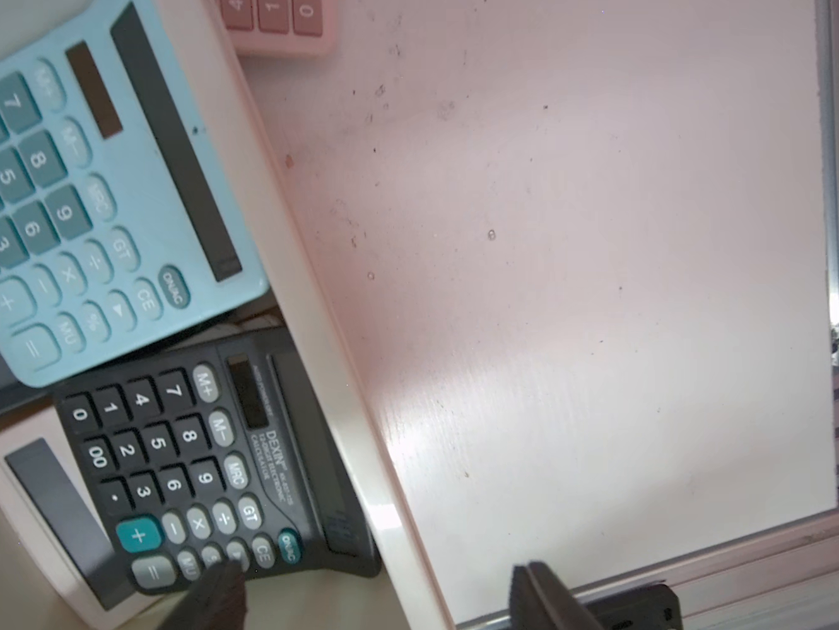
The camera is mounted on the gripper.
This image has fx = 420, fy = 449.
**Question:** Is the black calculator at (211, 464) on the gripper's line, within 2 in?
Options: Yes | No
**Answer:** No

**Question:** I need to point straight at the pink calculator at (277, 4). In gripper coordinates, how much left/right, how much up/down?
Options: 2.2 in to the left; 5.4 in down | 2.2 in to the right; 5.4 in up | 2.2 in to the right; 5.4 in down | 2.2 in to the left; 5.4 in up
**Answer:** 2.2 in to the left; 5.4 in up

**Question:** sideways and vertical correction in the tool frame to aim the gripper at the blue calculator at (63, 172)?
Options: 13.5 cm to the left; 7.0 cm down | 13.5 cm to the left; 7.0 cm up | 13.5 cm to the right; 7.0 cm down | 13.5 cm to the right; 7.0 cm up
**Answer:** 13.5 cm to the left; 7.0 cm up

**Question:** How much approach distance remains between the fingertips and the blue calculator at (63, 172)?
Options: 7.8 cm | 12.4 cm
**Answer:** 12.4 cm

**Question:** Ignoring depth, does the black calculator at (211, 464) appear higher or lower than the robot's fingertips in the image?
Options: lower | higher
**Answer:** higher

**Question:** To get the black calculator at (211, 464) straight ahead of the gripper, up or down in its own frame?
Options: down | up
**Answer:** down

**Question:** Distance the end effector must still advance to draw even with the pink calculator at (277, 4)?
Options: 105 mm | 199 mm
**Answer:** 199 mm

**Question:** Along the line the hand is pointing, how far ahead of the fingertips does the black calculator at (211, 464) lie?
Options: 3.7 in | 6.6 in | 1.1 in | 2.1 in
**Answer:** 3.7 in

